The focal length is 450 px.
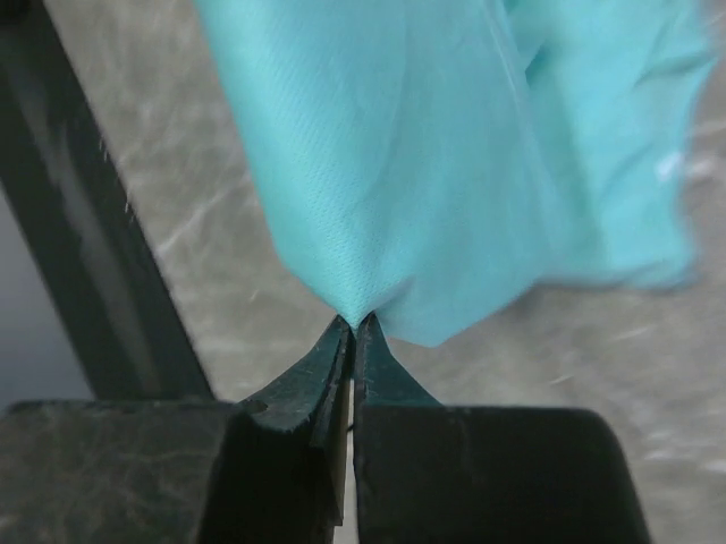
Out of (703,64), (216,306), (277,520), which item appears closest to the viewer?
(277,520)

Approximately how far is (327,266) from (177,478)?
0.109m

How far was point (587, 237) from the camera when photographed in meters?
0.329

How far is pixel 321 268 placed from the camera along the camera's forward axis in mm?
139

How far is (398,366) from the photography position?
0.322 ft

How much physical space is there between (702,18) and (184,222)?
437 millimetres

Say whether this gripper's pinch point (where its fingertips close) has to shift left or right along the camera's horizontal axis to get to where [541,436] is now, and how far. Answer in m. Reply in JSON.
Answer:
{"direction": "right", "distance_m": 0.018}

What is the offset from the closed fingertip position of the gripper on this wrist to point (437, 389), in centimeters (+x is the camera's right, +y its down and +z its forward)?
(5.9, 8.0, 21.7)

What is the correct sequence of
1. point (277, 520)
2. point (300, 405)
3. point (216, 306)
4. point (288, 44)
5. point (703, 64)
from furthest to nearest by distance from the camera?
point (216, 306), point (703, 64), point (288, 44), point (300, 405), point (277, 520)

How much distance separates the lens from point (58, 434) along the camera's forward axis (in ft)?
0.106

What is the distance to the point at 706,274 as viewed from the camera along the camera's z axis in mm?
325

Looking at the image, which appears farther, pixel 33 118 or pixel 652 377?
pixel 33 118

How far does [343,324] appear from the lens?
0.432ft

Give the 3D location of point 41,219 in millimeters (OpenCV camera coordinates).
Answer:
(-320, -49, 426)

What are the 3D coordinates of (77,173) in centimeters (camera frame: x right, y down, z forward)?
(-27.8, -9.1, 41.7)

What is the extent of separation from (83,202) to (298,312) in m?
0.235

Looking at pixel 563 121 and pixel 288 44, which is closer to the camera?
pixel 288 44

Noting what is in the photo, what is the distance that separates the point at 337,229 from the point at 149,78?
1.197ft

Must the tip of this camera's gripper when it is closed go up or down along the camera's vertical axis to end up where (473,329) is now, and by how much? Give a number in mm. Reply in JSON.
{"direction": "down", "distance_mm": 30}

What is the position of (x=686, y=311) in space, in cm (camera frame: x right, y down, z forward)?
(23.5, 3.1, 32.8)

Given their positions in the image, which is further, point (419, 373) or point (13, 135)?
point (13, 135)

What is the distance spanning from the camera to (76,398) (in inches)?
16.98

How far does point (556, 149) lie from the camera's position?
32.9cm

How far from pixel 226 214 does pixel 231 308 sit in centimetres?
8.4

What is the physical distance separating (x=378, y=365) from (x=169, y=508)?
71 millimetres

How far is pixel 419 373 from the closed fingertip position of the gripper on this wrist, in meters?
0.233

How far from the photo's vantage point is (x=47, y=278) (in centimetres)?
42.8
